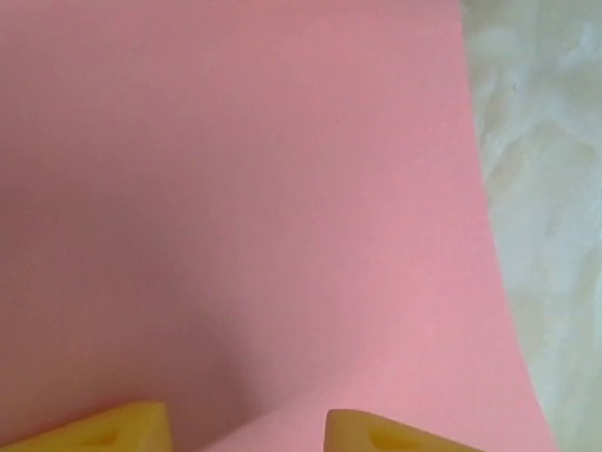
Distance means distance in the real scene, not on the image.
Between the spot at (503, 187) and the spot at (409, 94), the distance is 3.5 cm.
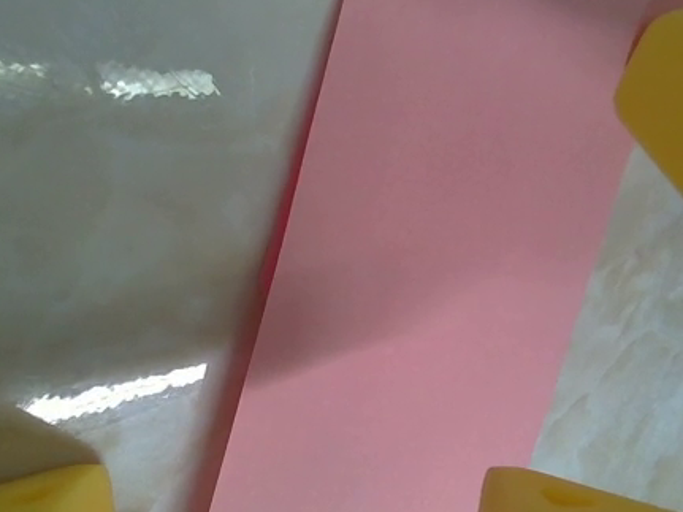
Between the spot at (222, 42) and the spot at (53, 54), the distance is 2.2 cm.
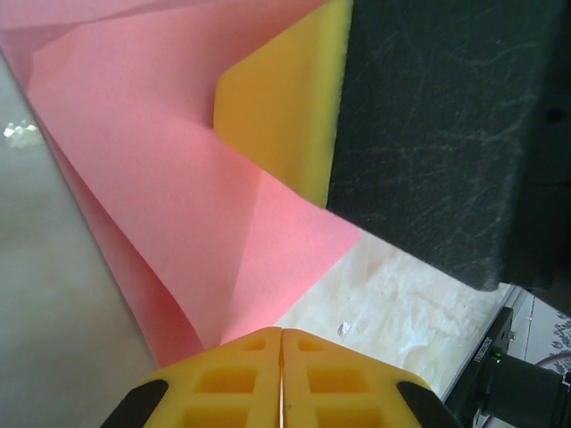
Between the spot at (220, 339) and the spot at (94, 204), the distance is 5.5 cm.
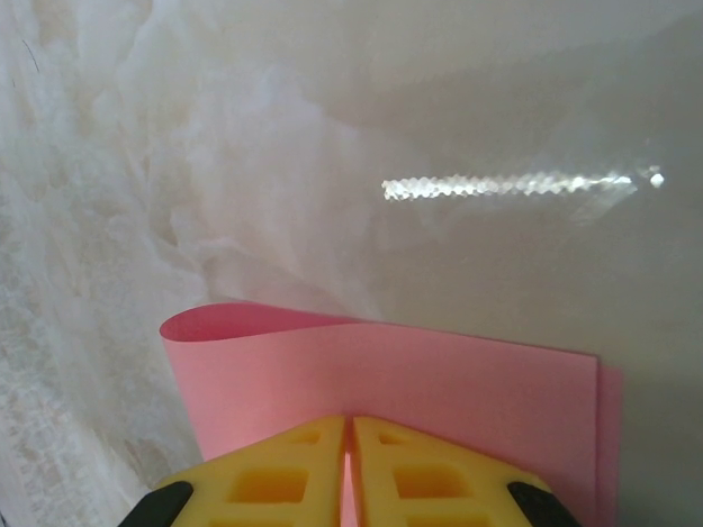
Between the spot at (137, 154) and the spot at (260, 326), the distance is 6.2 cm.
